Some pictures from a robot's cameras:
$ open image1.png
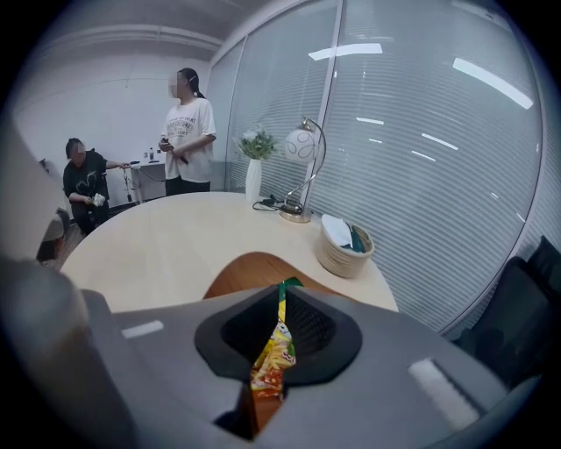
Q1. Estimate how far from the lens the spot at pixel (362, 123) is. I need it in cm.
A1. 45.5

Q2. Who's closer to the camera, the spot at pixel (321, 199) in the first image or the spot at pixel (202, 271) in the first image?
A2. spot at pixel (202, 271) in the first image

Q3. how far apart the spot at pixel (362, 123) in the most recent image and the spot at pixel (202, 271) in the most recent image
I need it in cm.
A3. 77.3

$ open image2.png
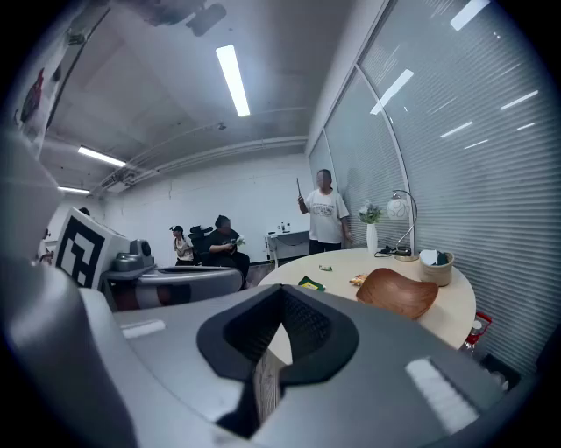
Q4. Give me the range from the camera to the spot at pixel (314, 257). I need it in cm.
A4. 98.3

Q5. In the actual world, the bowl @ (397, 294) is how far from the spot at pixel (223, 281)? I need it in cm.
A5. 50.3

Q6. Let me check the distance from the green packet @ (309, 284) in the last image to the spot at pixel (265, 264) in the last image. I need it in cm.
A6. 258.7

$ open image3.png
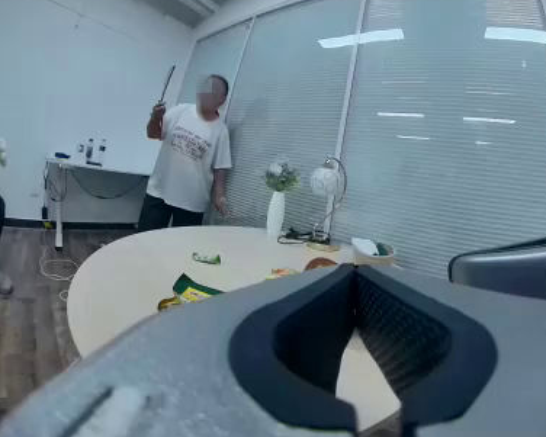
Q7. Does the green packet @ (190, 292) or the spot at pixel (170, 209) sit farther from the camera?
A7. spot at pixel (170, 209)

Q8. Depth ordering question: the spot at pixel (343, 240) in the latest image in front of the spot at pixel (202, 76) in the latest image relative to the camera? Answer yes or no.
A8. Yes.

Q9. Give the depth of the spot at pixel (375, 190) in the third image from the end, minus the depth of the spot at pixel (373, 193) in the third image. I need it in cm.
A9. -47.7

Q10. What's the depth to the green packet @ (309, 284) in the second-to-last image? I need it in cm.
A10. 55.0

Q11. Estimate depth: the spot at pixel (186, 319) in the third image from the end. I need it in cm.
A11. 4.5

